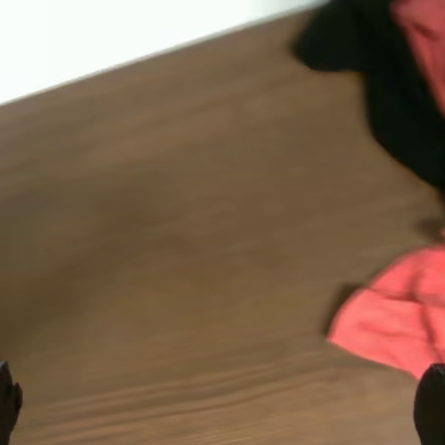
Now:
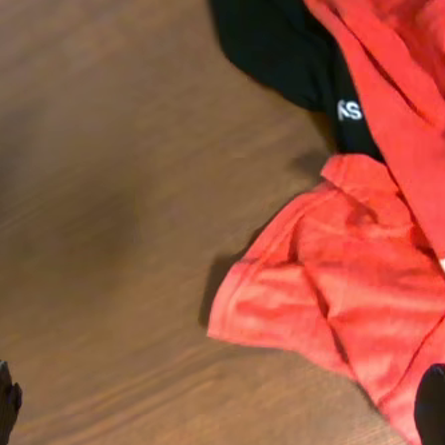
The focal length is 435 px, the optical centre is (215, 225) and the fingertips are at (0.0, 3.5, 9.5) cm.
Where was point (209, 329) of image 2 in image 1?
[329, 337]
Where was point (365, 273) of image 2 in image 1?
out of view
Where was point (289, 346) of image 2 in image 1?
[399, 365]
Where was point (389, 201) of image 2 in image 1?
out of view
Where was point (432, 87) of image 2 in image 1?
out of view
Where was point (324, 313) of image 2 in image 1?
[432, 343]
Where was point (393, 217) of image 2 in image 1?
out of view
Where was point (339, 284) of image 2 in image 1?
out of view
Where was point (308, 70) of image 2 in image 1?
[442, 157]
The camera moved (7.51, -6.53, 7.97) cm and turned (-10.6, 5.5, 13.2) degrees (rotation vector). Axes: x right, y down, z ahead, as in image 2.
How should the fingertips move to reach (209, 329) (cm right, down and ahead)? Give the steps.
In image 1: (329, 337)
Lens distortion: small
With the camera's turn undone = (329, 337) rotated by (10.6, -5.5, -13.2) degrees = (296, 231)
Disparity in y = 231 - 329 = -98 px
Pixels from centre = 231 - 225 = 6 px
Depth = (focal length * move down - pixels from centre * move ahead) / disparity = (435 * (-6.53) - 6 * 7.97) / (-98) = (-2840.55 - 47.82) / (-98) = -2888.37 / (-98) = 29.5 cm
Right of the camera = (x - centre x) * depth / focal length = (209 - 215) * 29.5 / 435 = -0.4 cm
Down from the camera = (y - centre y) * depth / focal length = (329 - 225) * 29.5 / 435 = 7.1 cm
From the fingertips = (right, down, depth) - fingertips = (-0.4, 7.1, 29.5) - (0.0, 3.5, 9.5) = (-0.4, 3.6, 20.0) cm
Would the fingertips close on that exact spot? no
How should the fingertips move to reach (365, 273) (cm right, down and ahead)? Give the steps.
In image 1: out of view, so can't triangulate
Depth ~ 27.4 cm
Right of the camera = (x - centre x) * depth / focal length = (365 - 215) * 27.4 / 435 = 9.4 cm
Down from the camera = (y - centre y) * depth / focal length = (273 - 225) * 27.4 / 435 = 3.0 cm
From the fingertips = (right, down, depth) - fingertips = (9.4, 3.0, 27.4) - (0.0, 3.5, 9.5) = (9.4, -0.5, 17.9) cm
Would the fingertips close on that exact spot? no
